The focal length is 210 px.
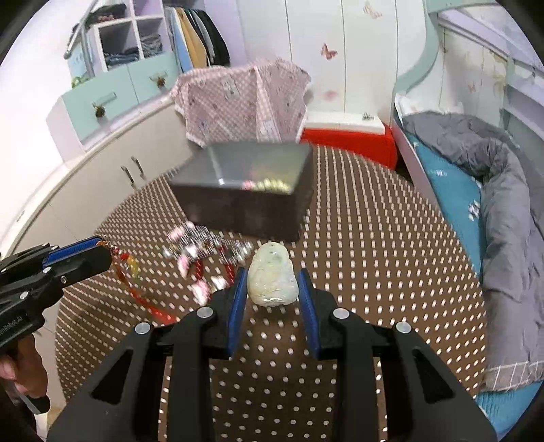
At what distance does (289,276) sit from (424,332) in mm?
133

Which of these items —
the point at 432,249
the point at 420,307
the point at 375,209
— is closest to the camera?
the point at 420,307

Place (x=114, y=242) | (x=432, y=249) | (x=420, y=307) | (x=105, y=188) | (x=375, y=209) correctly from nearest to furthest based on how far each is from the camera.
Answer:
1. (x=420, y=307)
2. (x=432, y=249)
3. (x=375, y=209)
4. (x=114, y=242)
5. (x=105, y=188)

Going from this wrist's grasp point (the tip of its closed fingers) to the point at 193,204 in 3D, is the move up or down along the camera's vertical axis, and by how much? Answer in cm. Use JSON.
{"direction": "up", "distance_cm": 5.5}

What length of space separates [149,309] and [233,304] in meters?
0.149

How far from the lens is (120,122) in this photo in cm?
69.5

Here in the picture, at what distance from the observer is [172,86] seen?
2.985 ft

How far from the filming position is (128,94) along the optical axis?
67.5cm

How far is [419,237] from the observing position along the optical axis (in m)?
0.192

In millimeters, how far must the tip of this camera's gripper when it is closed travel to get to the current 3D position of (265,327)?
57

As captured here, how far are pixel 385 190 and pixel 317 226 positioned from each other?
0.114 meters

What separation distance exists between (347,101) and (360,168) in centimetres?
140.3

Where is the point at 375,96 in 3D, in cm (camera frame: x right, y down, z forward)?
(77.9, -93.8, 121.6)

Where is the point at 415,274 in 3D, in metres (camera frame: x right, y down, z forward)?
(0.140, 0.051, 0.164)

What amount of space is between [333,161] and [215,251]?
219mm

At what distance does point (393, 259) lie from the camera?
0.593 feet

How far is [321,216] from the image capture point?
234 mm

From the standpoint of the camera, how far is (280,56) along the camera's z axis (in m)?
1.194

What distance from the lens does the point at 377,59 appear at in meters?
1.003

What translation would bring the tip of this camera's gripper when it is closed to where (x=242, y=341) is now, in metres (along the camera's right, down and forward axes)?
(-0.024, 0.060, 0.020)

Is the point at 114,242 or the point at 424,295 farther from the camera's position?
the point at 114,242

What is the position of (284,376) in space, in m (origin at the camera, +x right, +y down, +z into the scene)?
(0.010, 0.115, 0.125)

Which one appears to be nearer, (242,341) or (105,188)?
(242,341)

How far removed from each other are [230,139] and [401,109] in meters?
1.146

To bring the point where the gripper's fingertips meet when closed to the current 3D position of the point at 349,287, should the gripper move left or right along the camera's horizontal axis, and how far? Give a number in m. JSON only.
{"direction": "right", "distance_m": 0.068}

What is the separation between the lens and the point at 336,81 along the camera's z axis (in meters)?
1.237

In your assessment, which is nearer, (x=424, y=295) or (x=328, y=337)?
(x=328, y=337)
